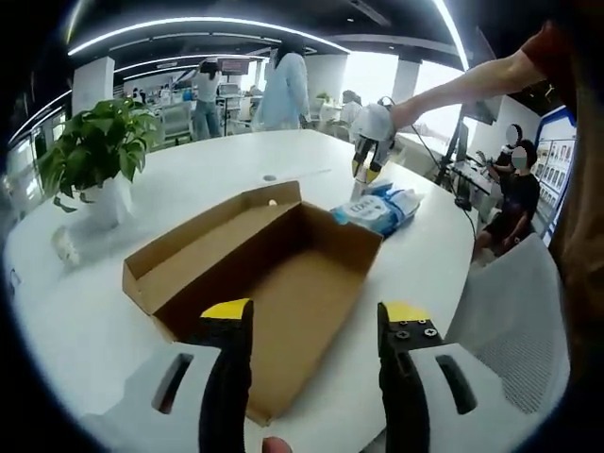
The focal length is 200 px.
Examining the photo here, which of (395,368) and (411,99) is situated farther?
(411,99)

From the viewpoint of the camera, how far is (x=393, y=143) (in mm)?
388

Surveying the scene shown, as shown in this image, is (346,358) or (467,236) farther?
(467,236)

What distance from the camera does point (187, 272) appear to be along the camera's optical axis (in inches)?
8.30

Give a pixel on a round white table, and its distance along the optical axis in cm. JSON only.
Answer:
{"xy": [283, 156], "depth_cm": 77.6}

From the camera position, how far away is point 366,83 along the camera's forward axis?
446.4cm

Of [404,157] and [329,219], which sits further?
[404,157]

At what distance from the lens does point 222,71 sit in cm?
234.7

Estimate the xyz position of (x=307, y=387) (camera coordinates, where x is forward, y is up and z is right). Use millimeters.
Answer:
(179, -205, -4)

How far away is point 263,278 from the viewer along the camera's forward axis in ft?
1.00

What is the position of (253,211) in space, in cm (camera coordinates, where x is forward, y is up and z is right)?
(38.3, 1.4, -11.2)

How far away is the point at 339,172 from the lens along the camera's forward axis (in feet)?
2.36

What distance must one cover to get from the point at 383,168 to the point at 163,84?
6.58 metres

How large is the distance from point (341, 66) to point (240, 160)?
6052 mm

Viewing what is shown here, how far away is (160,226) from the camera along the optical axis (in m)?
0.35

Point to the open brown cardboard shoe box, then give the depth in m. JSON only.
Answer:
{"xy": [283, 274], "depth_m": 0.319}

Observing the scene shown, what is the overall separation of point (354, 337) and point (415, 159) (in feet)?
7.92

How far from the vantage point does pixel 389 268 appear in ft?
1.20

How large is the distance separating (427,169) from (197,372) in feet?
8.25

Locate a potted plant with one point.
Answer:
(98, 156)
